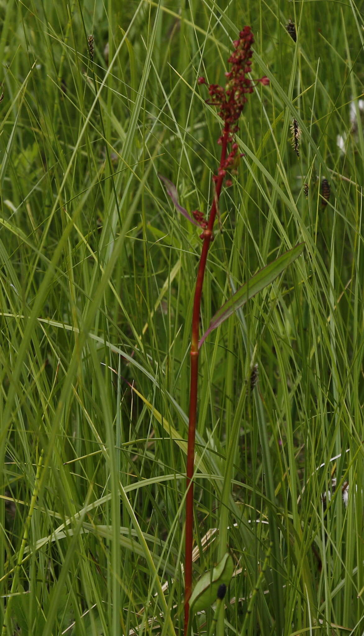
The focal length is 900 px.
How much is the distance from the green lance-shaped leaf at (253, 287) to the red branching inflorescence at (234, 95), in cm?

about 8.3 centimeters

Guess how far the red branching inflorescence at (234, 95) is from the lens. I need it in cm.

about 37.7 centimeters

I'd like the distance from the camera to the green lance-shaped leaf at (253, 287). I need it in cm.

about 39.6 centimeters

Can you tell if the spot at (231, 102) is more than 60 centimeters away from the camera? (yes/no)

no

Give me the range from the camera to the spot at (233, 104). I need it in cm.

about 37.6 centimeters

